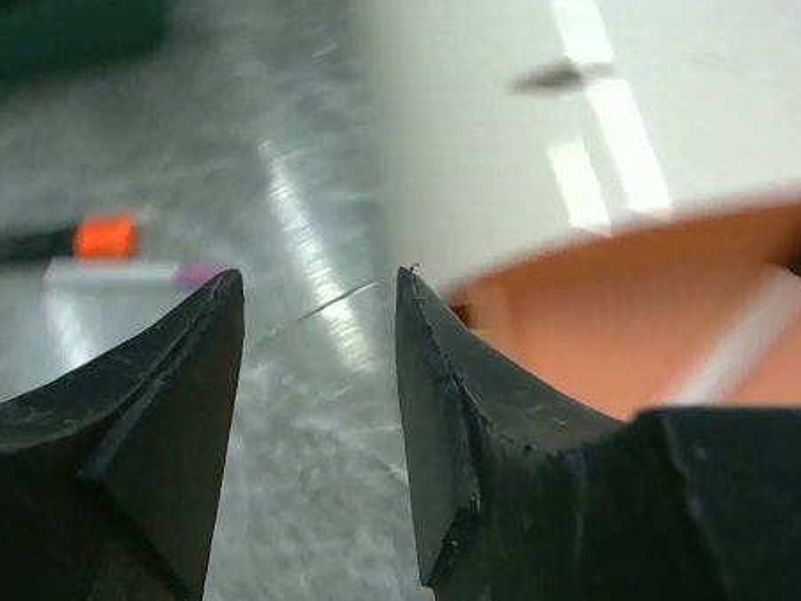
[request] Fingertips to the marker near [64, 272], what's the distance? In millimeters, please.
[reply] 365
